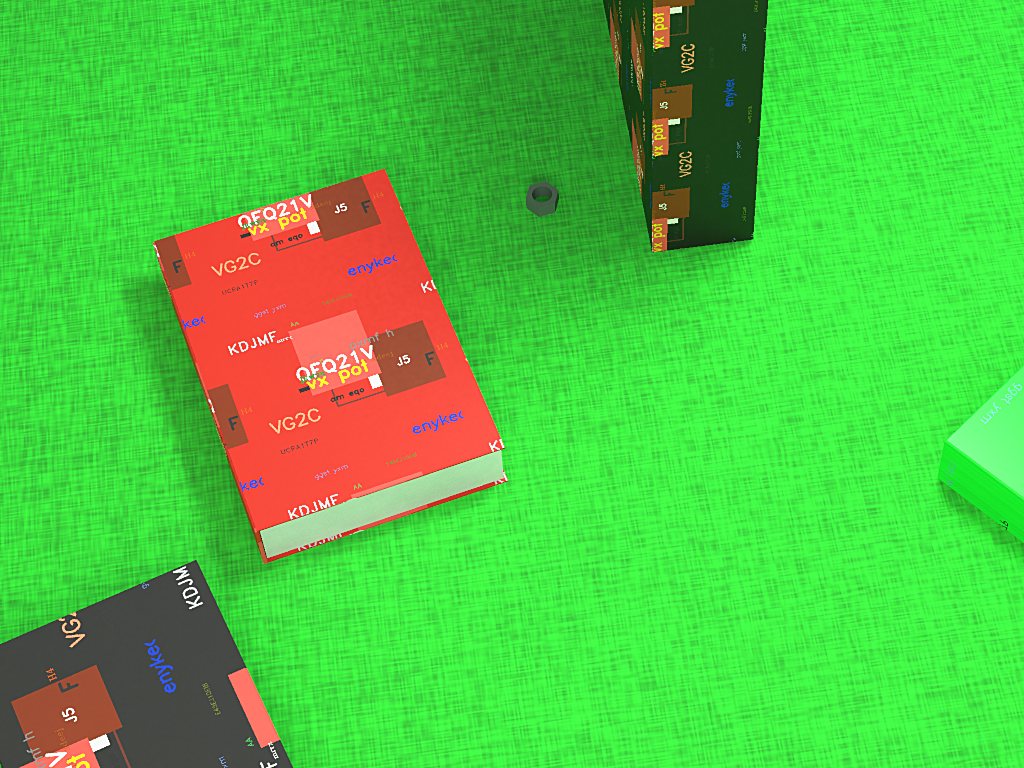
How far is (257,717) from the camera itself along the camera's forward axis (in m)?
1.094

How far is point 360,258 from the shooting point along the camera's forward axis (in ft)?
4.055

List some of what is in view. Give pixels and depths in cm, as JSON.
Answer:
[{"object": "book", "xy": [329, 365], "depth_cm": 120.0}]

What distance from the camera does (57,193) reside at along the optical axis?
1310 millimetres

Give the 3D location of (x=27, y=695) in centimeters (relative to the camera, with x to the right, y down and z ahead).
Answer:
(-22.5, 14.5, 110.6)

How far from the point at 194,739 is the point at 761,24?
42.6cm

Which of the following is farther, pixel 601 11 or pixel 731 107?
pixel 601 11

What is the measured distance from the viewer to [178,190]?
1308 mm

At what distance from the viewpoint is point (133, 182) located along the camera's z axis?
1312 millimetres

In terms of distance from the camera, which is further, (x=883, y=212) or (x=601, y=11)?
(x=601, y=11)

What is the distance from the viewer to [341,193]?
126.0 cm

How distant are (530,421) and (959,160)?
0.283 metres

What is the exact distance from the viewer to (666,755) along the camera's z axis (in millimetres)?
1111

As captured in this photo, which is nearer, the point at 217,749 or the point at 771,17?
the point at 217,749

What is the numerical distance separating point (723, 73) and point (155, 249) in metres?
0.314

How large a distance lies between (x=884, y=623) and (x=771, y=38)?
37.3cm

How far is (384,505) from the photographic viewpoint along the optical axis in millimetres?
1177

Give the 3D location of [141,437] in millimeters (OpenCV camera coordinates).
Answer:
(-190, 27, 1221)
